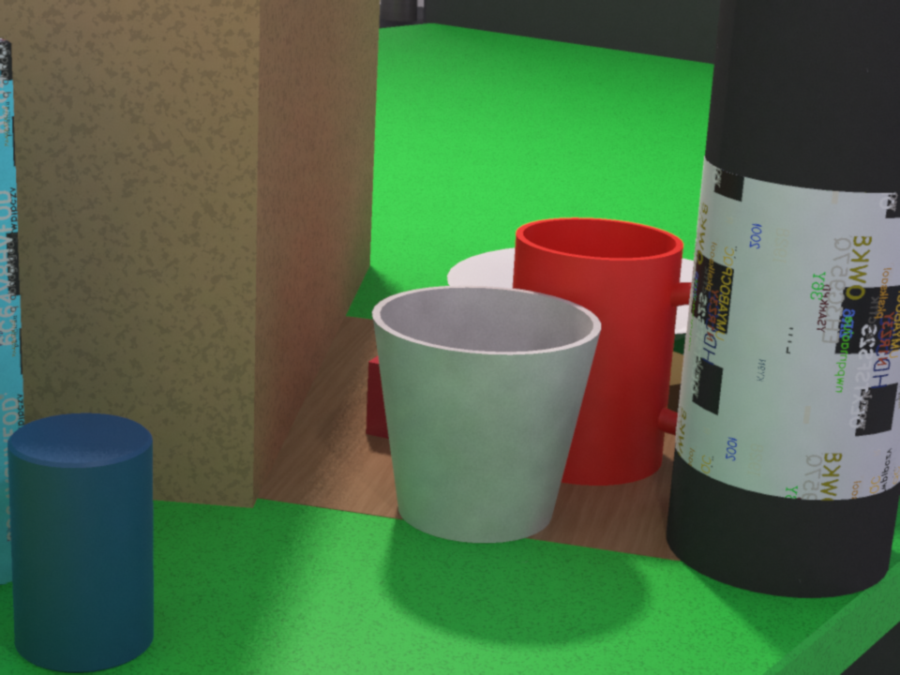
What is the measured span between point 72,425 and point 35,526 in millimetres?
38

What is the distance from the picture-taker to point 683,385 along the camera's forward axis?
2.007 feet

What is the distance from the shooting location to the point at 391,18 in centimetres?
254.8

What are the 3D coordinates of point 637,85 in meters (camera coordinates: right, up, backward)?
(0.210, 0.282, -1.777)

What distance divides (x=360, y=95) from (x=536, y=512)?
0.348 metres

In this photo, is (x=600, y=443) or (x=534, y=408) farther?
(x=600, y=443)

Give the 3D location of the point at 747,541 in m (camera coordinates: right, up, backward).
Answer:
(0.111, -0.076, -0.592)

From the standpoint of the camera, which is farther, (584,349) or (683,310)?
(683,310)

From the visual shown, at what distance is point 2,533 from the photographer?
0.565m

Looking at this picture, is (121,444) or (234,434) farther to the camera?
(234,434)

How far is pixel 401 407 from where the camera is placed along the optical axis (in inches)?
24.17

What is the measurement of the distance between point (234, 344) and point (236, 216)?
0.052m

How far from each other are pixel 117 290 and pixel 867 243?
11.20 inches

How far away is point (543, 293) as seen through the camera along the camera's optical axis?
0.665m

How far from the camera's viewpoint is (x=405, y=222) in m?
1.117

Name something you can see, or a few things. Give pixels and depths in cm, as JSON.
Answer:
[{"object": "cylinder", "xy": [82, 541], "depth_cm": 50.1}]

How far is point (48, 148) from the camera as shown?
0.606 metres

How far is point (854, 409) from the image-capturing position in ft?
1.875
